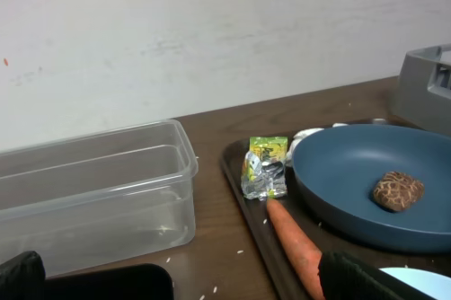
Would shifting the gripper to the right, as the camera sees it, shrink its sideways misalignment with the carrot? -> Yes.
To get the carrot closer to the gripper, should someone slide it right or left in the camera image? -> Left.
